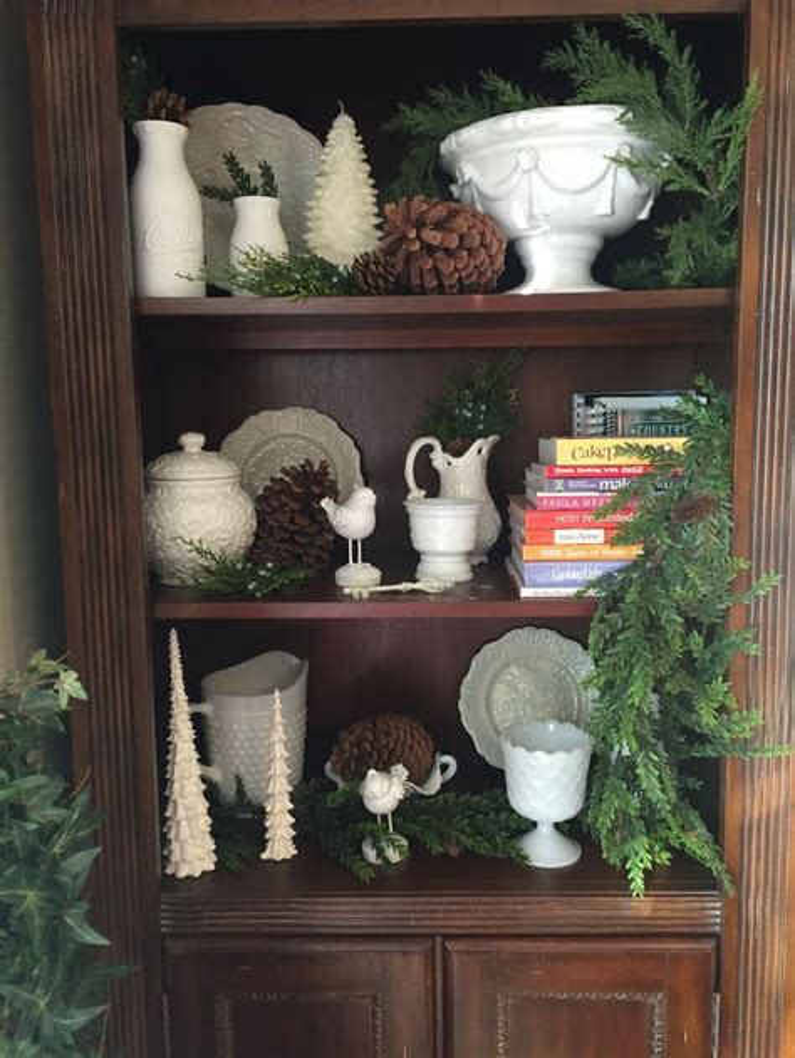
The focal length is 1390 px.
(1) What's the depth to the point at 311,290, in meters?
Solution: About 1.693 m from the camera.
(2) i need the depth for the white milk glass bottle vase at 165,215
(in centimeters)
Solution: Maybe 170.7 cm.
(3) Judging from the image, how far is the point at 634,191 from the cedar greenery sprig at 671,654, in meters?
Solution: Approximately 0.572 m.
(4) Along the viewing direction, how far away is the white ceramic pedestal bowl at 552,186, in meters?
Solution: The depth is 1.693 m.
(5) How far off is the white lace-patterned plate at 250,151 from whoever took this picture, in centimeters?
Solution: It's roughly 189.2 cm from the lens.
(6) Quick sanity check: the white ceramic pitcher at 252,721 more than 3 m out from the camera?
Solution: No
